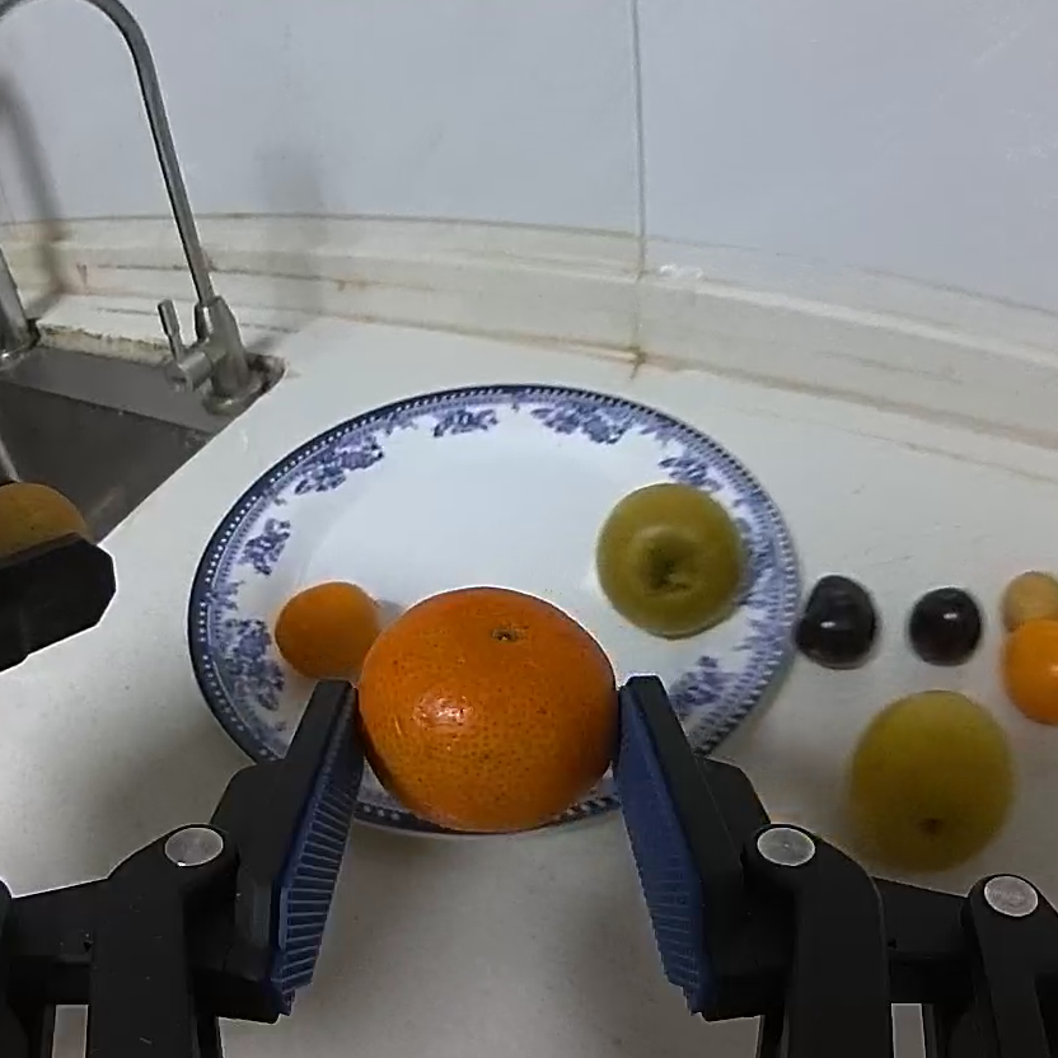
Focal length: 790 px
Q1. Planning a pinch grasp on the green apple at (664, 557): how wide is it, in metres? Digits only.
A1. 0.049

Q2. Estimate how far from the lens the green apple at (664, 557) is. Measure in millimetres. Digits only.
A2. 238

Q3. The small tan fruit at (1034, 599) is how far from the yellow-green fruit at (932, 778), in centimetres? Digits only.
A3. 10.4

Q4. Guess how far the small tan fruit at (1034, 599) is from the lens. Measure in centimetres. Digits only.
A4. 22.3

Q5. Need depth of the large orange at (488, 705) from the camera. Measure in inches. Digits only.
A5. 4.2

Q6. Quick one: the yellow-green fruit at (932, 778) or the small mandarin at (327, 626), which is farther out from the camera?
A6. small mandarin

